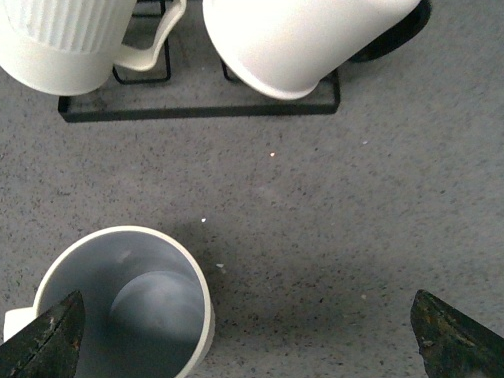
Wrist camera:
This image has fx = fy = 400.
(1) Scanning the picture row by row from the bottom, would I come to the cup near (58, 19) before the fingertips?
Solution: No.
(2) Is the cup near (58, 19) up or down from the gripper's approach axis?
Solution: It's up.
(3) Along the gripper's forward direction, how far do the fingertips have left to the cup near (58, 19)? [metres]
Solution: About 0.155 m.
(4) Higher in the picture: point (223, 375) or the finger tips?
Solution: The finger tips are higher in the picture.
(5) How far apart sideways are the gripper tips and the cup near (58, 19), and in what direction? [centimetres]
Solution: I'd say 8.8 cm to the left.
